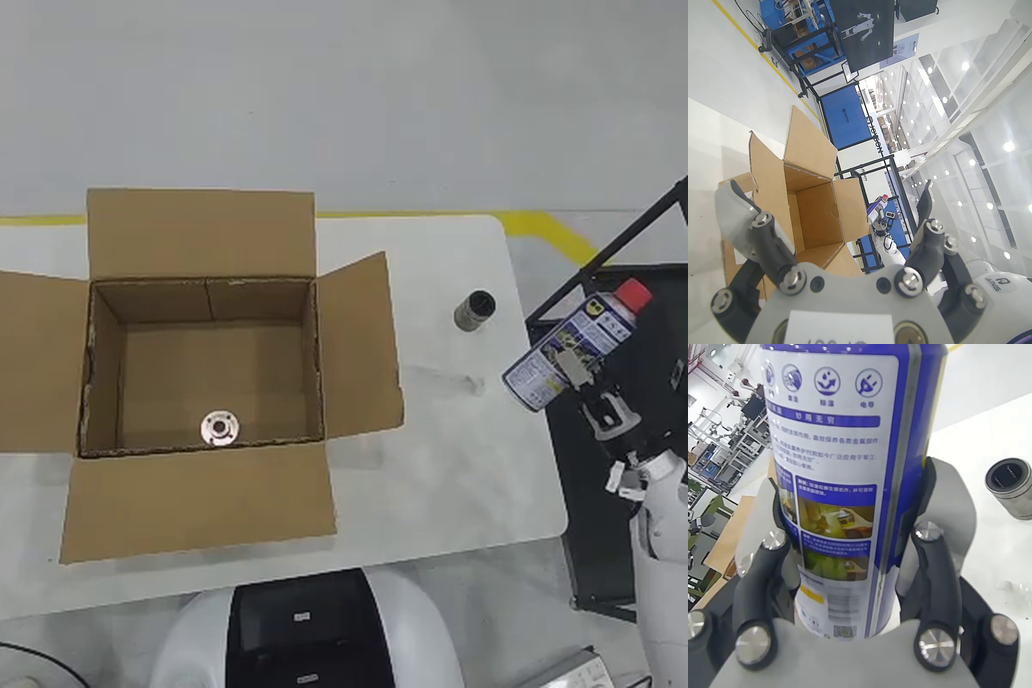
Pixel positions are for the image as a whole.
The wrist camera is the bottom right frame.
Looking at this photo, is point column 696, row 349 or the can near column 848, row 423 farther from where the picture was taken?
Point column 696, row 349.
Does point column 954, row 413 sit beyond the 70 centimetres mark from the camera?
Yes.
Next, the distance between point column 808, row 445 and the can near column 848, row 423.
1.4 centimetres.
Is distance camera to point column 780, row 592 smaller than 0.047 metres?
No.
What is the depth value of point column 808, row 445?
7.1 centimetres.
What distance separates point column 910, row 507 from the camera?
9.6 centimetres.
